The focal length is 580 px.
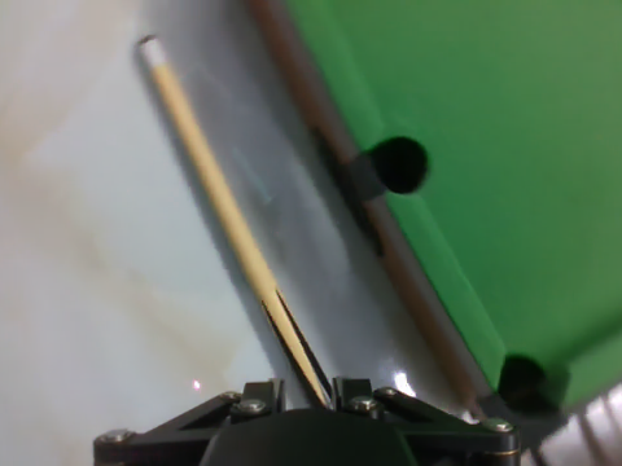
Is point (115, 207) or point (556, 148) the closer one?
point (556, 148)

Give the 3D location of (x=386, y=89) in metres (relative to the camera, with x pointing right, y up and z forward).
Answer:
(0.045, 0.086, 0.349)

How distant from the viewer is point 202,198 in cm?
39.4

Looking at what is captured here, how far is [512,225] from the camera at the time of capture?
1.160 feet

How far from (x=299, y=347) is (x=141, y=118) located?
18.6cm

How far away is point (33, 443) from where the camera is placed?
38.7cm

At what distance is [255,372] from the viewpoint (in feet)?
1.30

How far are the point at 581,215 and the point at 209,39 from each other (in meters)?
0.27

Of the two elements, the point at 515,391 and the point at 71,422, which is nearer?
the point at 515,391

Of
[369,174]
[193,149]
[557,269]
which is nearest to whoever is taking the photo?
[369,174]

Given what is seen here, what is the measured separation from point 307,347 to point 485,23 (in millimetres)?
234

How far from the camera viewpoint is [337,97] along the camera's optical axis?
344mm

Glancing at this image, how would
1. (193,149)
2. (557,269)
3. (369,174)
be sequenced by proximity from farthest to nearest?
(193,149) > (557,269) > (369,174)

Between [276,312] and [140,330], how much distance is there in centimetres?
9.1

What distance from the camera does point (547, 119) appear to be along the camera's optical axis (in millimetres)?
355

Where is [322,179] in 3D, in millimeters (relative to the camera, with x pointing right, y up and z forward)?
(8, 37, 400)

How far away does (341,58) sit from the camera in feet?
1.14

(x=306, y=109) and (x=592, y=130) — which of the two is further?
(x=306, y=109)

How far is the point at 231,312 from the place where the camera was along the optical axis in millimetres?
396

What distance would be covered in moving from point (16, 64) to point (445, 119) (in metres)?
0.28

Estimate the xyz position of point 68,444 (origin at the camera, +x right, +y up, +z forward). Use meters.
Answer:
(-0.159, -0.139, 0.388)

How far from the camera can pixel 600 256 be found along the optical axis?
35.4cm

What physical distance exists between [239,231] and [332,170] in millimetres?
77
